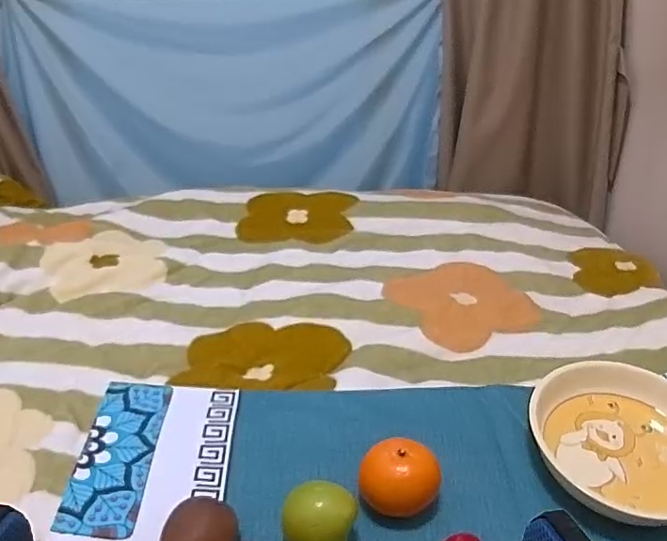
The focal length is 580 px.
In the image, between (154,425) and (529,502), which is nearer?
(529,502)

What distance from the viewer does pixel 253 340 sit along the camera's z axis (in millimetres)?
912

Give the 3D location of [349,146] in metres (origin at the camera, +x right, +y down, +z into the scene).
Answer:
(0.051, -0.373, 1.718)

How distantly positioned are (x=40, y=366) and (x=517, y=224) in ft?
3.49

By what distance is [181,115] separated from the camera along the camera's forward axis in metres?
1.61

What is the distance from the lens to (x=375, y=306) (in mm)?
1005

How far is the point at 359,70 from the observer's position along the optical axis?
1621 millimetres

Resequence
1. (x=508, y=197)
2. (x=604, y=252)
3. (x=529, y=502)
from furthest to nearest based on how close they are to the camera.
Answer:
(x=508, y=197) → (x=604, y=252) → (x=529, y=502)

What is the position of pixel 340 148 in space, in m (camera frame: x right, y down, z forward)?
(0.023, -0.367, 1.718)

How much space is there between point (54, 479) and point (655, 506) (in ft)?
2.18

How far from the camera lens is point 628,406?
503 millimetres

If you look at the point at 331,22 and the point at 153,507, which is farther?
the point at 331,22

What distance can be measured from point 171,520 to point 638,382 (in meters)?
0.45

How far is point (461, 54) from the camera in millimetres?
1512

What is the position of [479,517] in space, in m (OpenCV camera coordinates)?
(0.112, 0.181, 0.395)

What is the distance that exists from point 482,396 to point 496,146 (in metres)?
1.20

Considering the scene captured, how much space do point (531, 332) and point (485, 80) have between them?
823mm

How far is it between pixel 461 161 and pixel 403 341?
0.86 m

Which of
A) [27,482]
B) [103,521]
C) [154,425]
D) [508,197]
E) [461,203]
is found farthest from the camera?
[508,197]

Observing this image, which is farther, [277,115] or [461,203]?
[277,115]

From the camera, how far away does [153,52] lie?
5.005ft

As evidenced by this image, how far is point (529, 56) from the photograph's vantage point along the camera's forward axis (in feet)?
4.77

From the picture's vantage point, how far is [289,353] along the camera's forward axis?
2.895 ft
